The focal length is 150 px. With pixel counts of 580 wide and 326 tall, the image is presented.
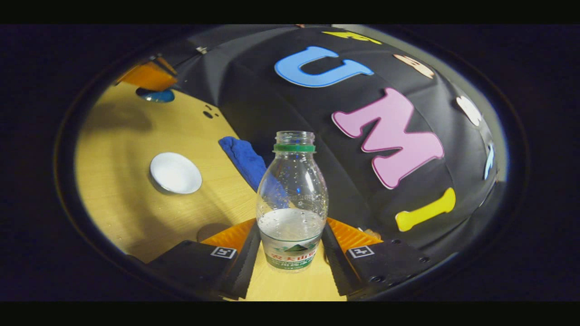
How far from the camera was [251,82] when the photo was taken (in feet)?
1.488

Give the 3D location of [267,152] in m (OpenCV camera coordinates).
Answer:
(-0.084, -0.058, 0.514)

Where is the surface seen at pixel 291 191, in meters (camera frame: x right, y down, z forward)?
(0.000, 0.020, 0.100)

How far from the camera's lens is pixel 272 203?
4.05 inches

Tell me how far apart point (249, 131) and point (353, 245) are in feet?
1.716

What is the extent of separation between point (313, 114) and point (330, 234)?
422mm

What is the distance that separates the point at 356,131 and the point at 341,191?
0.231 m

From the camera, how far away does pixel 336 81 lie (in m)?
0.387

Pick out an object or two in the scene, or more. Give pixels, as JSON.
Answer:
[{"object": "water bottle", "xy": [292, 199]}, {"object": "teacup", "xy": [176, 172]}]

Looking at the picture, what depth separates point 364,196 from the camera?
1.447 feet

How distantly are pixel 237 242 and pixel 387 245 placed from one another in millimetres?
110

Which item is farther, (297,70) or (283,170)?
(297,70)

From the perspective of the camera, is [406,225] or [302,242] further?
[406,225]

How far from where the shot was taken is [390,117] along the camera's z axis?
0.370 metres

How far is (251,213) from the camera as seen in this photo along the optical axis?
310 millimetres

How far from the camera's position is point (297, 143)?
0.331 feet

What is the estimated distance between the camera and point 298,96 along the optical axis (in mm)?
436
